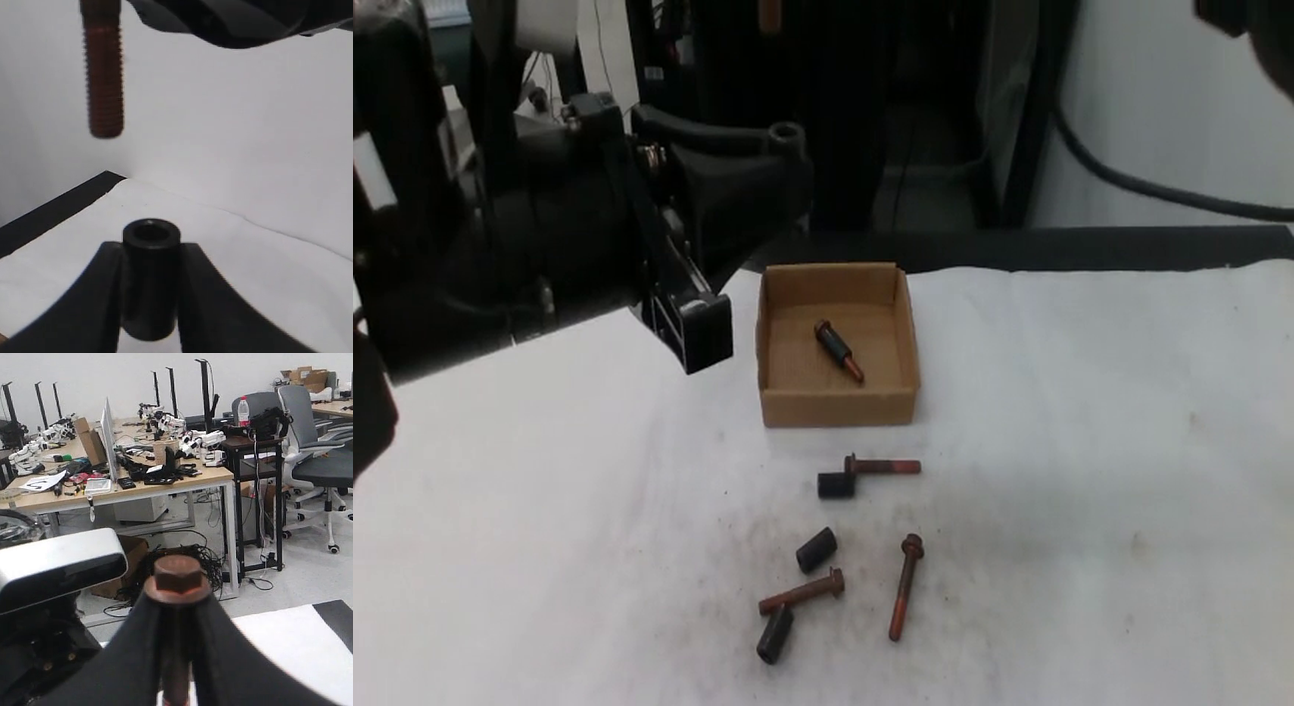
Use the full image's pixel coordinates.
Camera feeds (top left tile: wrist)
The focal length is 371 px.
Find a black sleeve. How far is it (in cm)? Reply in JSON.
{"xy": [151, 290], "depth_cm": 10.5}
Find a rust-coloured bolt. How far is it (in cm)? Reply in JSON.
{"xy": [102, 75], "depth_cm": 8.1}
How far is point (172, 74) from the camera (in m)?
0.761
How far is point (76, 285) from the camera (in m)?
0.089
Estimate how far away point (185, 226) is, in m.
0.752
